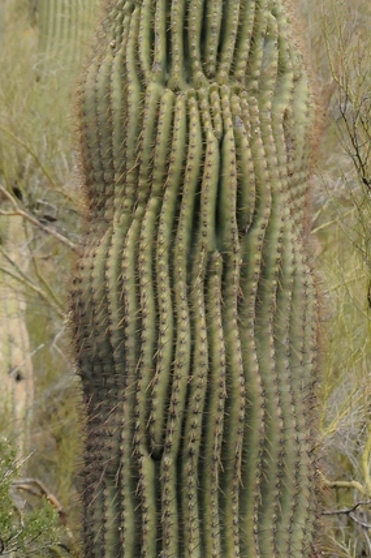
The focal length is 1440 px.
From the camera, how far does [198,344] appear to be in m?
4.49

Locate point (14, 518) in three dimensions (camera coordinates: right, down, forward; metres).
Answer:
(-0.76, 1.07, 6.60)

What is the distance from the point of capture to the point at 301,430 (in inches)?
184

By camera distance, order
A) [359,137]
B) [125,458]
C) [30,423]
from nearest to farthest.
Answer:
1. [125,458]
2. [359,137]
3. [30,423]

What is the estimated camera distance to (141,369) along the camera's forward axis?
455cm

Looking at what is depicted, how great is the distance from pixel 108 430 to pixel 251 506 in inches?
20.3

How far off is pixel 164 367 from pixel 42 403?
4.83 m

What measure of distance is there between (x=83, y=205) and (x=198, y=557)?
4.20ft

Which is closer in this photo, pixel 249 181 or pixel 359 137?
pixel 249 181

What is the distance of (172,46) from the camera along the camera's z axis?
4713 mm

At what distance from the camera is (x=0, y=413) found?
8.79m

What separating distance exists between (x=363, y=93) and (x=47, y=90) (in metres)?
3.96

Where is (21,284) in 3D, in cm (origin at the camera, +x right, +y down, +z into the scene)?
(-104, 3, 918)

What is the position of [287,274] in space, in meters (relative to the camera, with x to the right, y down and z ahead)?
(0.33, -0.01, 4.66)

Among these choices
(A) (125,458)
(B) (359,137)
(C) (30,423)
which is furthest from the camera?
(C) (30,423)

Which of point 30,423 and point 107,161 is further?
point 30,423

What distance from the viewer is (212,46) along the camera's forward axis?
471cm

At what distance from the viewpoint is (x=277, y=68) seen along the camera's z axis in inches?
189

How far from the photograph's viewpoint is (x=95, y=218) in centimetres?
482

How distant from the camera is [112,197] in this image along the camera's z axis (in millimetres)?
4731

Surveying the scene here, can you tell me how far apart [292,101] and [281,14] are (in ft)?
1.06

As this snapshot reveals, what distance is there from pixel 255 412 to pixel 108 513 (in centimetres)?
57

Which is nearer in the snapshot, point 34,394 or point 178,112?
point 178,112
